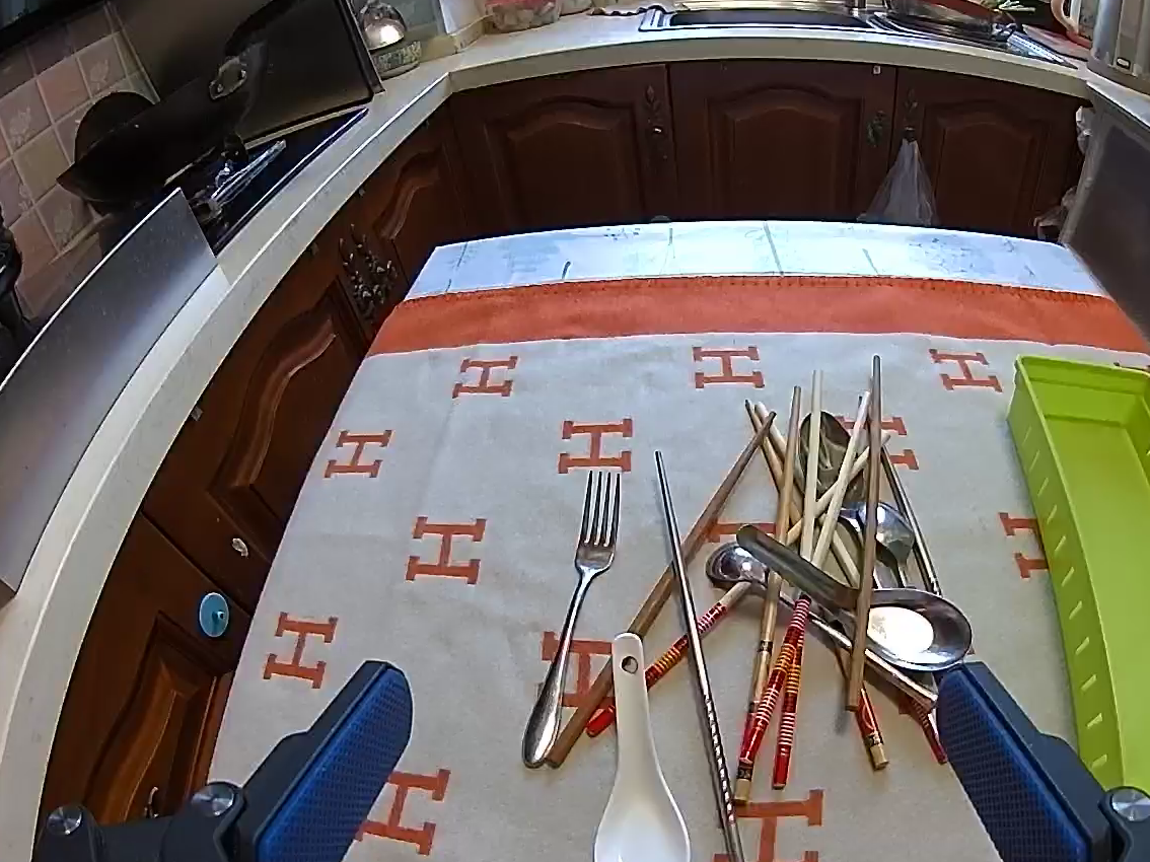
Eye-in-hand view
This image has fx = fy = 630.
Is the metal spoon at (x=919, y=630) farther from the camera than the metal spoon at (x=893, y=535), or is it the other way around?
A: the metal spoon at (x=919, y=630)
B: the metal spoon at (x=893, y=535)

B

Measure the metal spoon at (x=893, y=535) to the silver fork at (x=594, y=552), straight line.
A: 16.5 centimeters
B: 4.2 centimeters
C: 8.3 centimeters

A

